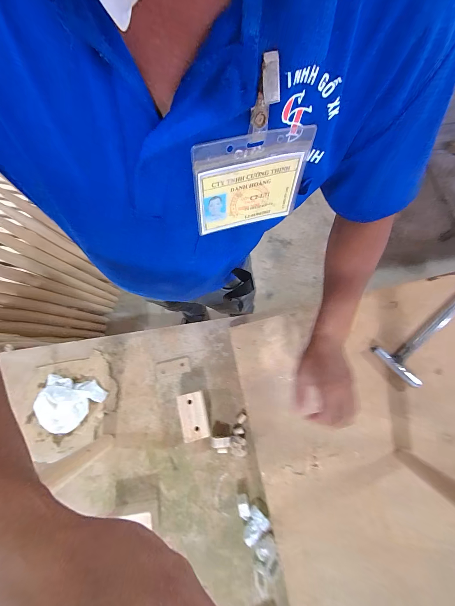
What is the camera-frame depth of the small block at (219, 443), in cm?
54.1
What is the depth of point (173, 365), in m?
0.593
